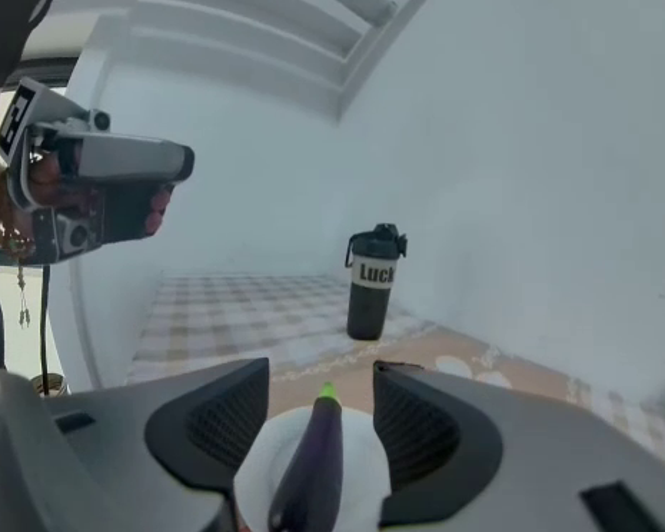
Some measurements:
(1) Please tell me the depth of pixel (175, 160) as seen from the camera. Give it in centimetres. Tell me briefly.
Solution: The camera sees pixel (175, 160) at a depth of 11.2 centimeters.
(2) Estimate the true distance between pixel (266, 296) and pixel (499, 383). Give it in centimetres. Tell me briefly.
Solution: The estimated distance from pixel (499, 383) to pixel (266, 296) is 54.2 centimeters.
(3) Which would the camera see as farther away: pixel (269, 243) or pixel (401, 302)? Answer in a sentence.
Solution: In terms of distance to the camera, between pixel (269, 243) and pixel (401, 302) the larger belongs to pixel (269, 243).
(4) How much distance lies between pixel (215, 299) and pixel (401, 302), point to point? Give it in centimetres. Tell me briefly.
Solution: Going straight from pixel (215, 299) to pixel (401, 302) covers 51.0 centimeters.
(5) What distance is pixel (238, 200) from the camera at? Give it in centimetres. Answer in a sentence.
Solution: From where the picture was taken, pixel (238, 200) is about 71.5 centimeters away.
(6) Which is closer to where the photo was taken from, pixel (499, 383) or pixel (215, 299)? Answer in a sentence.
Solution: Of pixel (499, 383) and pixel (215, 299), the one in front from the camera's view is pixel (499, 383).
